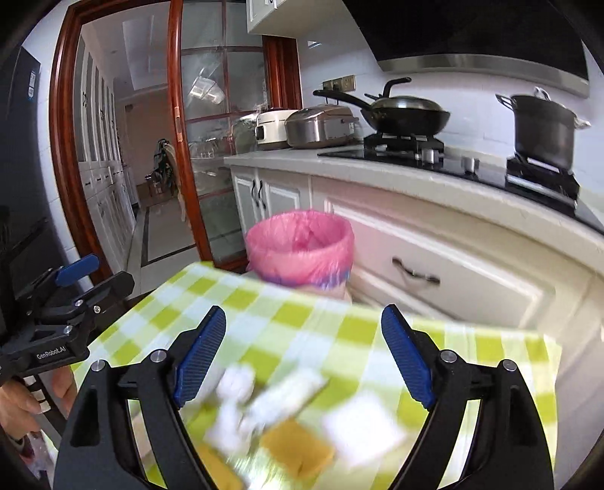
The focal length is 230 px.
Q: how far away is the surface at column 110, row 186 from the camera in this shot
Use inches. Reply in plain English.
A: Its depth is about 69.0 inches.
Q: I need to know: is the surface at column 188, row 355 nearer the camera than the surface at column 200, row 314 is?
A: Yep.
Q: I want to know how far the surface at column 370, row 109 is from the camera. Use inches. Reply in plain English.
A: It's about 21.0 inches away.
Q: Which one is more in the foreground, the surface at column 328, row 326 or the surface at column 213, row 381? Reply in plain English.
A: The surface at column 213, row 381 sits closer.
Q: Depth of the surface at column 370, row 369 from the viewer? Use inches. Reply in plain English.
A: About 10.7 inches.
